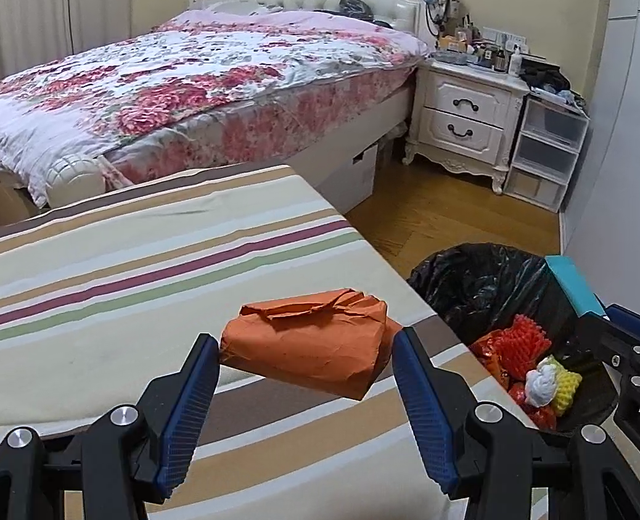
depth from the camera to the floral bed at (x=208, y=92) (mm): 707
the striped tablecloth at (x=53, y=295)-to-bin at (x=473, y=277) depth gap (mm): 190
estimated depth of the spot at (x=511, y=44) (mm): 1610
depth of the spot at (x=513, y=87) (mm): 1402
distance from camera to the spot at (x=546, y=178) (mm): 1577
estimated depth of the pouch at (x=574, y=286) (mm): 175
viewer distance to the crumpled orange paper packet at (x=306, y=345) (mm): 112
